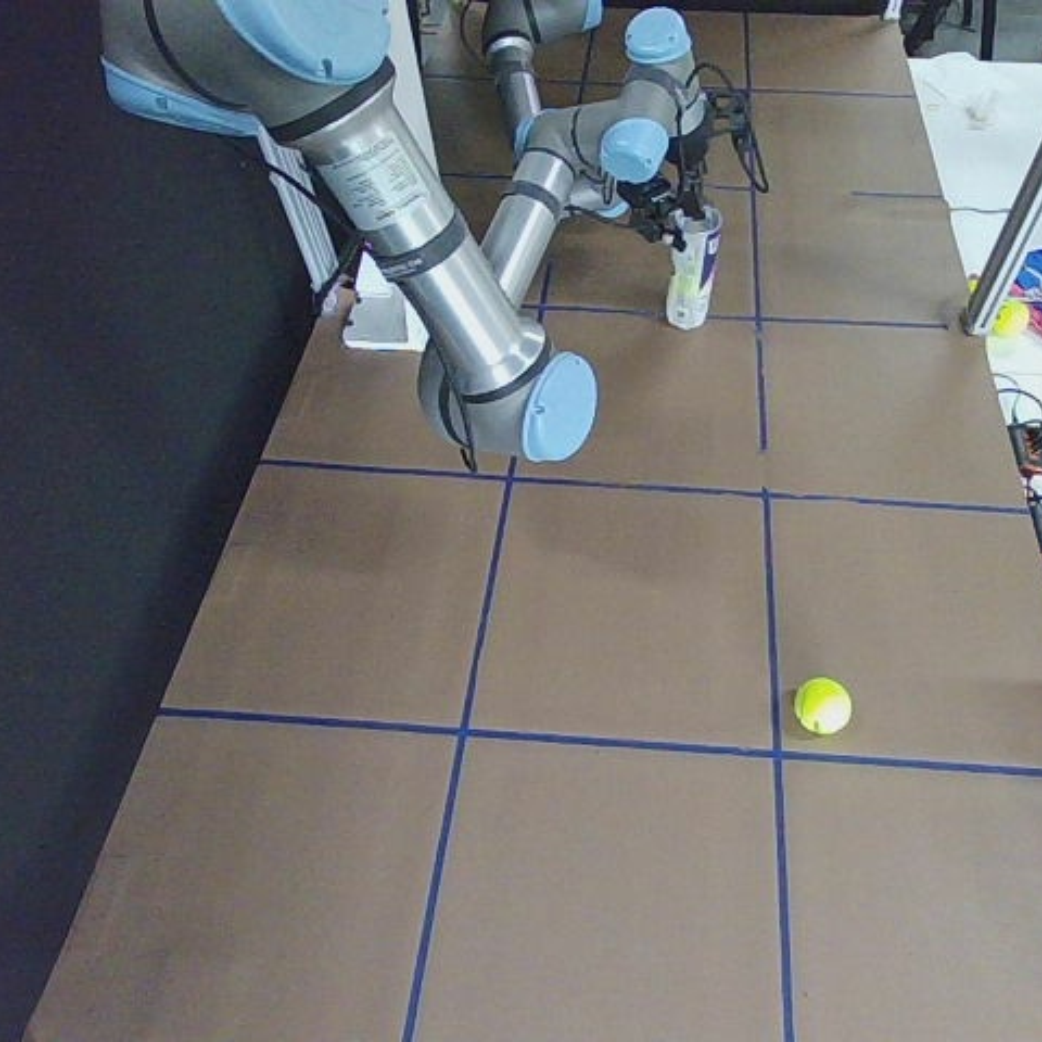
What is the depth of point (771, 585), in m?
1.15
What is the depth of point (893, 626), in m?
1.11
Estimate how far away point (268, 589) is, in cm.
113.4
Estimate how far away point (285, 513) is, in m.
1.21
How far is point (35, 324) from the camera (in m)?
0.87
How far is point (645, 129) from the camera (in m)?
0.96
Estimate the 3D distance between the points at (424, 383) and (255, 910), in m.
0.63
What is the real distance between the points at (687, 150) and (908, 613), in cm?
71.6
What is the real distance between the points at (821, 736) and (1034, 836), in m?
0.26
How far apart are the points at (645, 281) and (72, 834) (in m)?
1.24
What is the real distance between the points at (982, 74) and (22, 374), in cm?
232.8
